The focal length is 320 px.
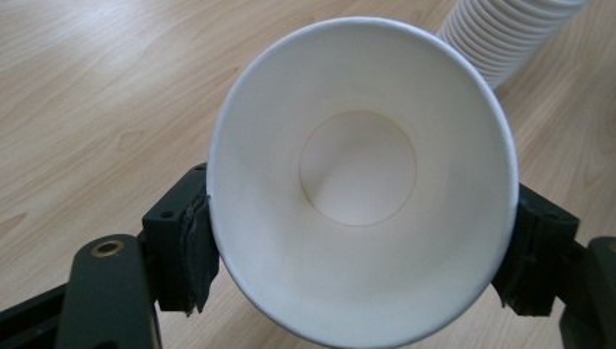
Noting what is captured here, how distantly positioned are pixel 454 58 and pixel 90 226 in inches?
8.41

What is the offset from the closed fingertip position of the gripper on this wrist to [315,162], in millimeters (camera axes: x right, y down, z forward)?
(-6, -12, 11)

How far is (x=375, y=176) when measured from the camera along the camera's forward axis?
120 millimetres

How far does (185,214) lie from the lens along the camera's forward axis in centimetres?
7.2

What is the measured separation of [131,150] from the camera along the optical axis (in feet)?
0.715

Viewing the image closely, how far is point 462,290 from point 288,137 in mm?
69

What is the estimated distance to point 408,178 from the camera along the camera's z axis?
116 mm

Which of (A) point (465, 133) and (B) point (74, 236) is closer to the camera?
(A) point (465, 133)

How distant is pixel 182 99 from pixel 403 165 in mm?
190

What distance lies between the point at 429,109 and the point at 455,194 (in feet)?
0.085

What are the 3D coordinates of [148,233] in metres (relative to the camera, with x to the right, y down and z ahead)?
(-0.035, 0.013, 0.070)

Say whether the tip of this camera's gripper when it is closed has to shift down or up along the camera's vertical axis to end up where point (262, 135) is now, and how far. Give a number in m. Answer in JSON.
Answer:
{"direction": "up", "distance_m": 0.019}

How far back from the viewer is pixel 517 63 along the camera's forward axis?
247 millimetres

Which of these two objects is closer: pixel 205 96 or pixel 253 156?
pixel 253 156

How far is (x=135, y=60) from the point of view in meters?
0.250

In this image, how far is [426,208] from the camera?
0.101m

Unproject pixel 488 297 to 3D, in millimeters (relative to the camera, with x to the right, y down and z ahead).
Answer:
(124, 84, 215)

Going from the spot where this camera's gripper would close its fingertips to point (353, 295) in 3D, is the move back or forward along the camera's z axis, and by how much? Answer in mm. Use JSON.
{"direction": "back", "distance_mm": 27}

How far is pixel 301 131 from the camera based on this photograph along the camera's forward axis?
11.5 centimetres

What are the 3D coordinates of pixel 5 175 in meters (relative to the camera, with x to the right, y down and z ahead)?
(-0.190, 0.000, 0.197)

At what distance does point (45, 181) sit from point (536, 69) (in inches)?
17.40

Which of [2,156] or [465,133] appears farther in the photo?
[2,156]

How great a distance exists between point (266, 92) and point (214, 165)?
2.5cm

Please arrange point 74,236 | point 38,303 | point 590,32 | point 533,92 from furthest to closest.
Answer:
point 590,32
point 533,92
point 74,236
point 38,303

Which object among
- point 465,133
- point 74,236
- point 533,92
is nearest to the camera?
point 465,133

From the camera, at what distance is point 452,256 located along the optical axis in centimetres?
8.4

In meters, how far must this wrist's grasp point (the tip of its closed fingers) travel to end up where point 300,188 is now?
0.018
